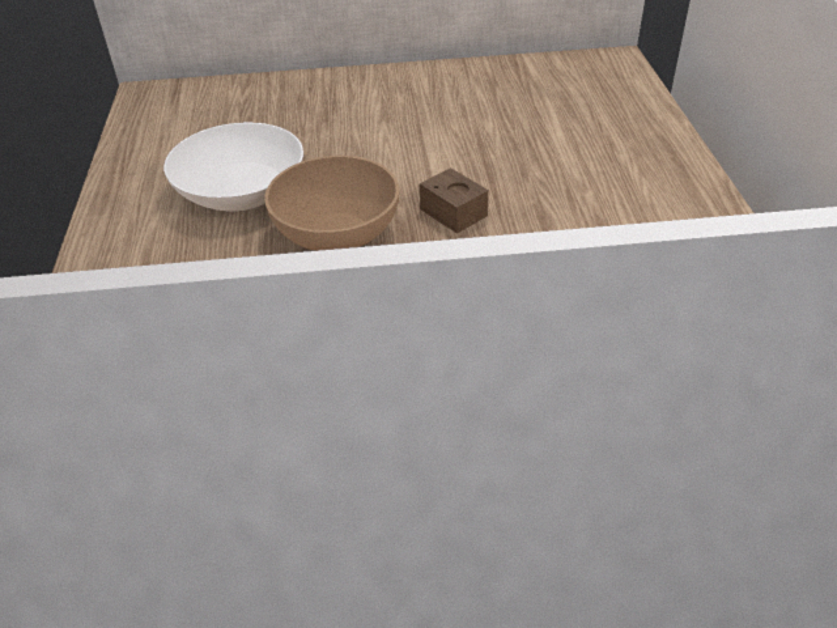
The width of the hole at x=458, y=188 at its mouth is 3 cm.
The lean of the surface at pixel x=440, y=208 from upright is 0°.
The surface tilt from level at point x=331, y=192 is 47°.
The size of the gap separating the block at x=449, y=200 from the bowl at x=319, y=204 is 4 cm.
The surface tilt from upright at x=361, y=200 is 47°.
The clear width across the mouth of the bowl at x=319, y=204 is 17 cm.
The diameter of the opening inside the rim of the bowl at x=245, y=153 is 20 cm.
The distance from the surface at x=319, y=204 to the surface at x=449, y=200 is 19 cm.
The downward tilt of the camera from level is 43°.
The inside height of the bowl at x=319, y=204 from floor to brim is 7 cm.
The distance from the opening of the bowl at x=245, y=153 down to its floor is 5 cm.
